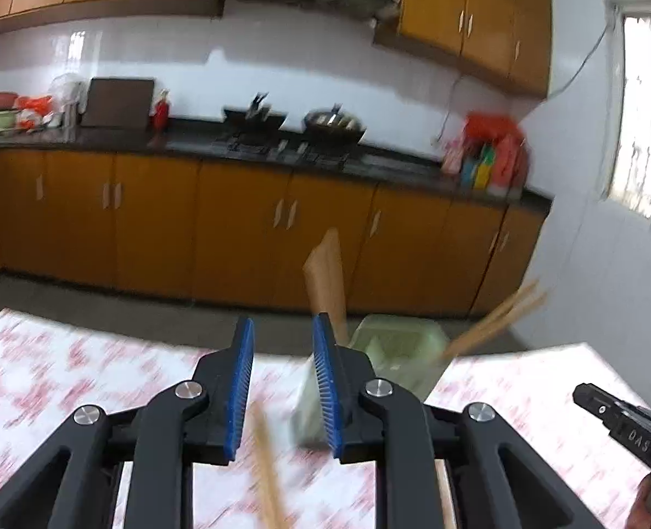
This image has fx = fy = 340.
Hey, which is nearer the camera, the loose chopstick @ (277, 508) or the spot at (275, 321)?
The loose chopstick @ (277, 508)
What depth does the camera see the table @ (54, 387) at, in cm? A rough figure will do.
29 cm
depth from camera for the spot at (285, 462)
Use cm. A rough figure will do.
32 cm
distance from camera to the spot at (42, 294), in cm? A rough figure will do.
124 cm
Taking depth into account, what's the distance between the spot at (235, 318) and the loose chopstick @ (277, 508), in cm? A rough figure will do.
135 cm
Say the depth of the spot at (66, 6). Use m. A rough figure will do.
0.93 m
